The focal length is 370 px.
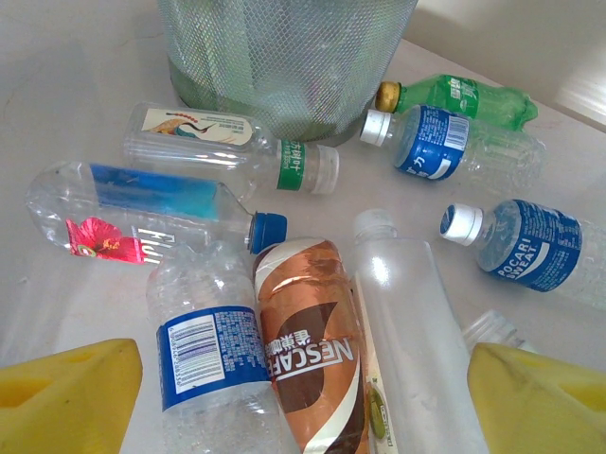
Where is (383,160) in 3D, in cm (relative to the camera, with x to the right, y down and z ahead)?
(8.3, -6.7, 37.2)

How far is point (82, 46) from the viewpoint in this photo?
0.405 meters

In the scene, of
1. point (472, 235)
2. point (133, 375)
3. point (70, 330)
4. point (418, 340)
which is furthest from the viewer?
point (472, 235)

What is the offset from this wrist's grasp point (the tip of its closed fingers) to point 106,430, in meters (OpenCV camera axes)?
(-0.043, 0.011, -0.014)

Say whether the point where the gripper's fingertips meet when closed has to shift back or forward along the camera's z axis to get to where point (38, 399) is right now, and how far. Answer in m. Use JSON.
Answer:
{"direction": "back", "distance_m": 0.030}

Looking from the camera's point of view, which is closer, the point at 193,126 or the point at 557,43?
the point at 193,126

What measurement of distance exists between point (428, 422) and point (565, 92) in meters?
0.508

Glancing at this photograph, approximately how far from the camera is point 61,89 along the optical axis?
0.360 m

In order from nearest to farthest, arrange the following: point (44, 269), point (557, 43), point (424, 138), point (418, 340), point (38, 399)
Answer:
point (38, 399), point (418, 340), point (44, 269), point (424, 138), point (557, 43)

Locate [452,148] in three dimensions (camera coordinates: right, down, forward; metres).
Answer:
(0.130, -0.068, 0.319)

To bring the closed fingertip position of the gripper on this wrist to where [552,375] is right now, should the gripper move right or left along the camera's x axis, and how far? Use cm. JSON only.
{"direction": "right", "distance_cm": 4.8}

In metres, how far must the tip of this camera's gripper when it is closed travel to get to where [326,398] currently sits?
0.107

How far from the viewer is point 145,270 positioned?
264 millimetres

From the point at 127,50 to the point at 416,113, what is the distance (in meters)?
0.325

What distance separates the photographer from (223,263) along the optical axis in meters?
0.220

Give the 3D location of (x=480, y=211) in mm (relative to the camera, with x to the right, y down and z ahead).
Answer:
(138, -12, 286)

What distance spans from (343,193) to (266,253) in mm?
137

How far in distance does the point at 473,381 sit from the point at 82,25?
0.529 meters

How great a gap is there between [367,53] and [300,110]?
6.8 cm

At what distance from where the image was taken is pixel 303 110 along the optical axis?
1.020ft

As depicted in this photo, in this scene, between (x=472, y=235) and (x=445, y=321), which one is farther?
(x=472, y=235)

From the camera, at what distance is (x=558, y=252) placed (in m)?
0.262

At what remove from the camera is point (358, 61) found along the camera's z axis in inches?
11.40

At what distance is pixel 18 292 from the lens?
241mm

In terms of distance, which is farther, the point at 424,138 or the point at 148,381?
the point at 424,138

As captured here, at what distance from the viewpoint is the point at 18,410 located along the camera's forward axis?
0.197 feet

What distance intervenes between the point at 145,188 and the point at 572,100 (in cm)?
54.9
